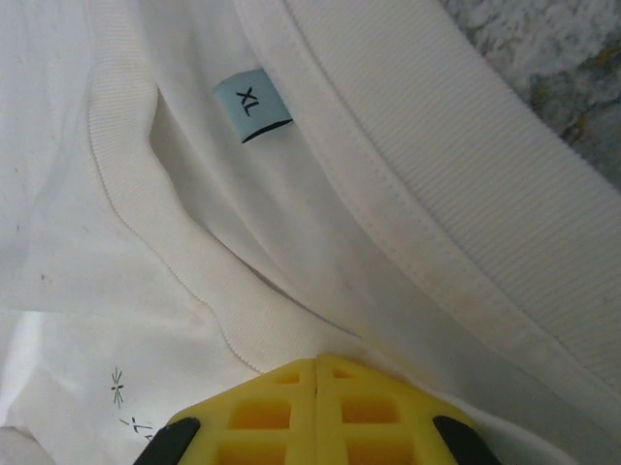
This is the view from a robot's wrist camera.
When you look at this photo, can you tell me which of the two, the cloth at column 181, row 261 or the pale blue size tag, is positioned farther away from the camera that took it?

The cloth

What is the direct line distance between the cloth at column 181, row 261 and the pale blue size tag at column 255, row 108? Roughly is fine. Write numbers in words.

Five centimetres

